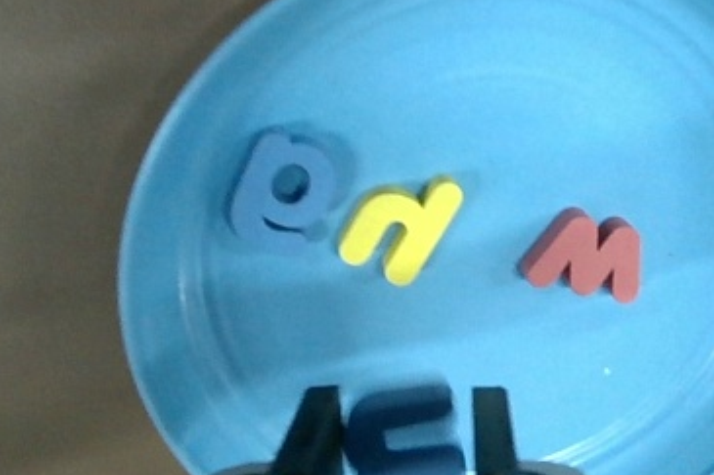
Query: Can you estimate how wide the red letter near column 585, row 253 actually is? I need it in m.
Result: 0.023 m
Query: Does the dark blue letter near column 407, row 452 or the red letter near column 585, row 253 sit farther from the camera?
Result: the red letter
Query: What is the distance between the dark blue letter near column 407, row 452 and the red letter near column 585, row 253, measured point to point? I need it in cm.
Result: 8.5 cm
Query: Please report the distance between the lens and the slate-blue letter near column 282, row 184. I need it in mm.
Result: 201 mm
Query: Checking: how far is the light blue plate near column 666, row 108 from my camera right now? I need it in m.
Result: 0.213 m
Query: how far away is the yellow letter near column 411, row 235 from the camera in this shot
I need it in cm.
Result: 20.6 cm
